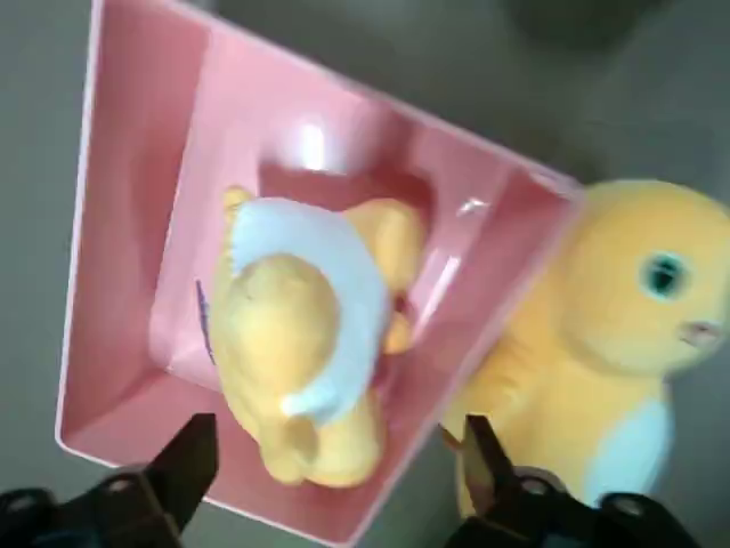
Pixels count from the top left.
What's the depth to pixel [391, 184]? Around 31.1 centimetres
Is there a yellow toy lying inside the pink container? Yes, a yellow toy is lying inside the pink container.
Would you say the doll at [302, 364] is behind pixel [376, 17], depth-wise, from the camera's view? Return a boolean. False
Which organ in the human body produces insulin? The pancreas
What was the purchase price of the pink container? The purchase price of the container cannot be determined from the photo.
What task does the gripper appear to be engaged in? Handling soft toys around a container
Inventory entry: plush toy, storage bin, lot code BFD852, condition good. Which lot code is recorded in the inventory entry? The recorded lot code is BFD852.
